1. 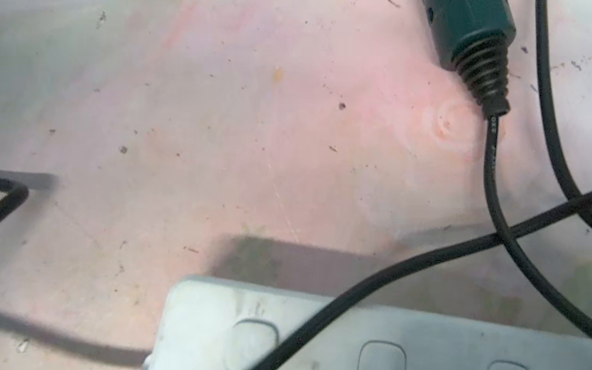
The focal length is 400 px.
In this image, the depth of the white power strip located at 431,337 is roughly 12.3 cm.
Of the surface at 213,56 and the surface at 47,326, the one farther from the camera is the surface at 213,56.
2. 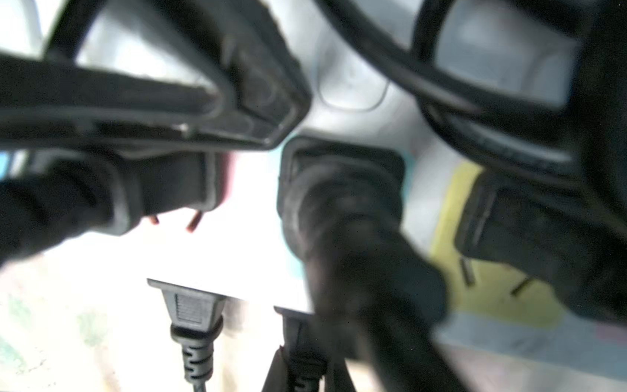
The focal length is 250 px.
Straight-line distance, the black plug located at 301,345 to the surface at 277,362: 0.9 cm.
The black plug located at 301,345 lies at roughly 8.0 cm from the camera.
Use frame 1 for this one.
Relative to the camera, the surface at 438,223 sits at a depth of 16.2 cm.
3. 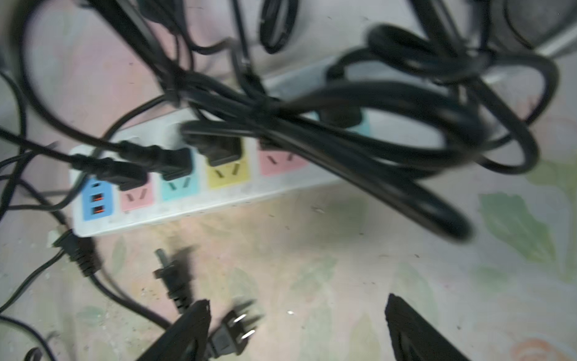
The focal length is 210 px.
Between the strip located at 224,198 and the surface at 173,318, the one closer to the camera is the strip located at 224,198.
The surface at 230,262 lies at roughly 18.1 cm from the camera.
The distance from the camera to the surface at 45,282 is 23.6 cm.
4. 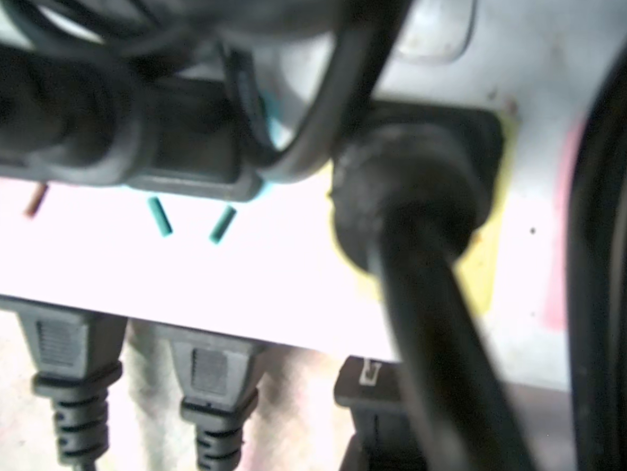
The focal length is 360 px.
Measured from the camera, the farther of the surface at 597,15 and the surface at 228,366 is the surface at 228,366.
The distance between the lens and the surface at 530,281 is 6.8 cm.
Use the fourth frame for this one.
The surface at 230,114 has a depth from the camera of 7.3 cm.
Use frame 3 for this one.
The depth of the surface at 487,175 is 14.1 cm.
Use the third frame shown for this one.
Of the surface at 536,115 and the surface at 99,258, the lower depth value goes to the surface at 536,115.
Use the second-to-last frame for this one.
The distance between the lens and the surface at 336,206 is 16.3 cm.
